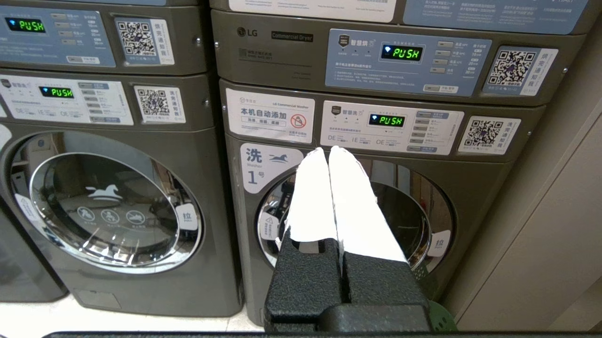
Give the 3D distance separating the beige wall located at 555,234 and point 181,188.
988 millimeters
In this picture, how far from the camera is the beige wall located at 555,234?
777 millimeters
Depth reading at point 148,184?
832 millimeters
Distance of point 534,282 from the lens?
884 millimeters
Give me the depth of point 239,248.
975 millimeters
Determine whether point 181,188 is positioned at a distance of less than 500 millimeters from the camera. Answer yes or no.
No
